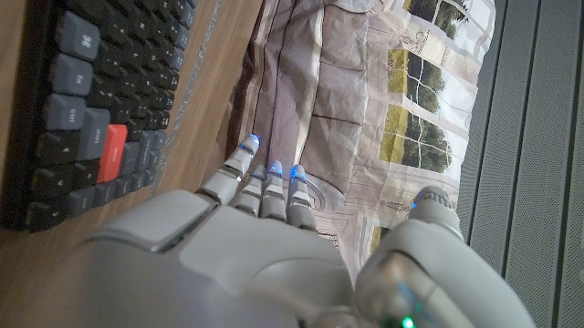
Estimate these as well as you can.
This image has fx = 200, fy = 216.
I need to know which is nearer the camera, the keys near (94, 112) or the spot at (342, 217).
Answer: keys near (94, 112)
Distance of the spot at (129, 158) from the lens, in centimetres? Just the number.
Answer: 16.9
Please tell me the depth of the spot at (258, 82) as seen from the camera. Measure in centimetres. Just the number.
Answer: 55.9
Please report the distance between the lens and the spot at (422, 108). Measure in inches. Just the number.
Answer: 24.9
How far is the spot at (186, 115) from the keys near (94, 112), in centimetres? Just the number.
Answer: 19.3
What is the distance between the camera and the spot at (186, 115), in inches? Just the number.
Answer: 12.1
